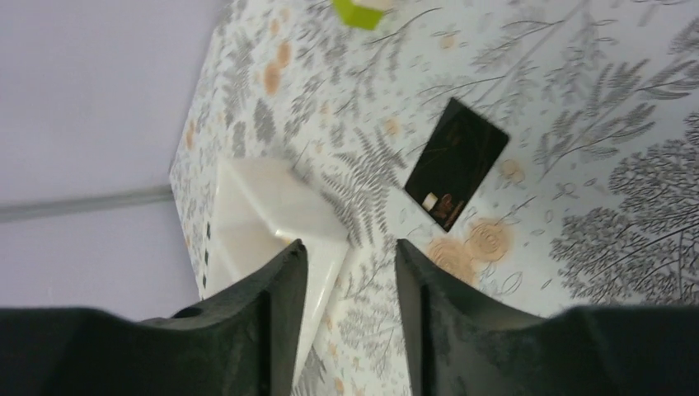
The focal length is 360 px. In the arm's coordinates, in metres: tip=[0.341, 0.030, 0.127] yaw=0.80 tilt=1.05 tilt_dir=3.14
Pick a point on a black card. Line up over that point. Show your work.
Black card: at (466, 143)
Going straight down, the gripper lands at: (506, 204)
Gap right in the picture ≈ -0.031 m
Gap up in the picture ≈ 0.038 m
Picture right, in the arm's axes = (cos(yaw), sin(yaw)) = (cos(0.80), sin(0.80)) = (0.697, 0.717)
Picture up, in the arm's axes = (-sin(yaw), cos(yaw)) = (-0.717, 0.697)
Move = gap right × picture right + gap up × picture up = -0.031 × (0.697, 0.717) + 0.038 × (-0.717, 0.697) = (-0.049, 0.004) m
New position = tip + move = (0.341, 0.030) + (-0.049, 0.004) = (0.292, 0.034) m
Length of the move = √((-0.049)² + 0.004²) = 0.049 m
Lined up already (within 0.02 m)? 0.049 ≥ 0.02, so no
